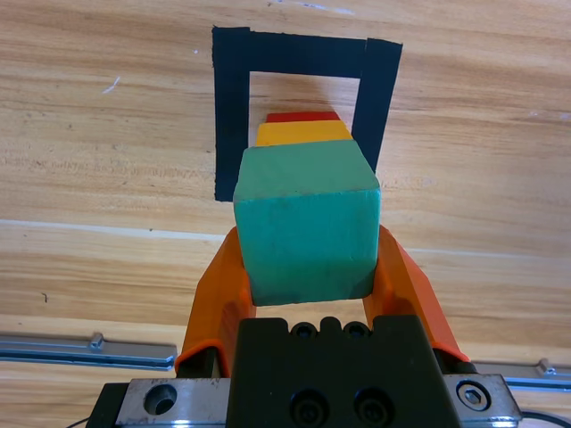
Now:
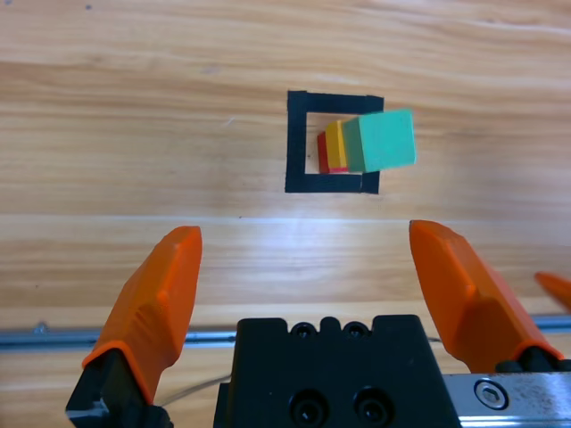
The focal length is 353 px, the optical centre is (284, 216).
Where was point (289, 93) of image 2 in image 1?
[216, 32]
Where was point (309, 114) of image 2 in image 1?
[254, 75]
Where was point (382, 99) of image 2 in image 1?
[398, 47]
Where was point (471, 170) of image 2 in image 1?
[538, 182]
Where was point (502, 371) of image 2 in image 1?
on the gripper
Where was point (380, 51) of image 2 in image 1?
out of view
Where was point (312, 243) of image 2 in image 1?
hidden
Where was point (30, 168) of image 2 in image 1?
out of view
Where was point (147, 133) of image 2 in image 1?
out of view
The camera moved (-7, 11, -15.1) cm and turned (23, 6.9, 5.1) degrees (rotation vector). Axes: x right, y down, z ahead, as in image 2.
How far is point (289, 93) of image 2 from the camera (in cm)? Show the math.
Same point in image 1: (216, 32)
Lens distortion: small
With the camera's turn undone = (216, 32) rotated by (-23, -6.9, -5.1) degrees = (171, 193)
Parallax in x = 171 - 289 = -118 px
Pixels from centre = 171 - 284 = -113 px
Depth = (focal length * move right - pixels from centre * move ahead) / parallax = (353 * (-7) - (-113) * (-15.1)) / (-118) = (-2471 - 1706.3) / (-118) = -4177.3 / (-118) = 35.4 cm
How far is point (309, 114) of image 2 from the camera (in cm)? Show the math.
Same point in image 1: (254, 75)
Lens distortion: small
With the camera's turn undone = (254, 75) rotated by (-23, -6.9, -5.1) degrees = (208, 227)
Parallax in y = 227 - 114 = 113 px
Pixels from centre = 227 - 216 = 11 px
Depth = (focal length * move down - pixels from centre * move ahead) / parallax = (353 * 11 - 11 * (-15.1)) / 113 = (3883 - (-166.1)) / 113 = 4049.1 / 113 = 35.8 cm
